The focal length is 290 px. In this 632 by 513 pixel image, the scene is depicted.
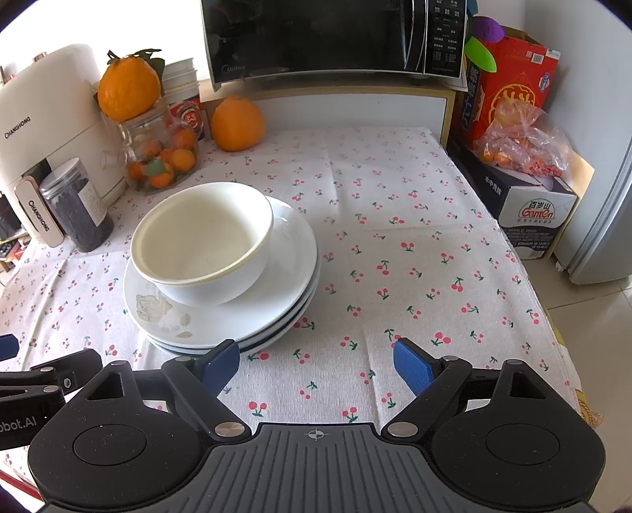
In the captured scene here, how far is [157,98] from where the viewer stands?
1.068 feet

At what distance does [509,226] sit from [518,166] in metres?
0.148

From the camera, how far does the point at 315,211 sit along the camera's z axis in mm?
345

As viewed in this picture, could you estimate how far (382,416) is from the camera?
0.190m

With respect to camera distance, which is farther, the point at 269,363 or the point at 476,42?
the point at 476,42

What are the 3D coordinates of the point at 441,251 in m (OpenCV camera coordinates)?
(0.132, -0.021, 0.293)

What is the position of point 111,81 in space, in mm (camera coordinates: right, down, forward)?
(-274, -255, 259)

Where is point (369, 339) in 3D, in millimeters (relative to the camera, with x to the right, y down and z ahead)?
(42, 55, 233)

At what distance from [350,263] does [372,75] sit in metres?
0.455

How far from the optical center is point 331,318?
0.248 meters

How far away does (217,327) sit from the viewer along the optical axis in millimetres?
207

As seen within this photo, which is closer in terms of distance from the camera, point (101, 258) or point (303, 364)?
point (303, 364)

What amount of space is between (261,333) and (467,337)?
171mm

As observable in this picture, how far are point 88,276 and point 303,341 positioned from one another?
0.954 feet

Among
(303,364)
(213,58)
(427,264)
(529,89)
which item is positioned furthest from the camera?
(529,89)

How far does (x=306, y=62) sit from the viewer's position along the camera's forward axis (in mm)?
402

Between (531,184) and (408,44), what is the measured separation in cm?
41.3

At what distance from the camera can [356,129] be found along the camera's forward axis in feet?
1.679

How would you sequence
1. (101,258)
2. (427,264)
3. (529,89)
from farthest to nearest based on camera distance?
(529,89) → (101,258) → (427,264)

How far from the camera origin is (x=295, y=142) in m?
0.478

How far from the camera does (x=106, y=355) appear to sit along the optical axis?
0.223 meters

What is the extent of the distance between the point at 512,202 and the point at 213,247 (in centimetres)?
61.8
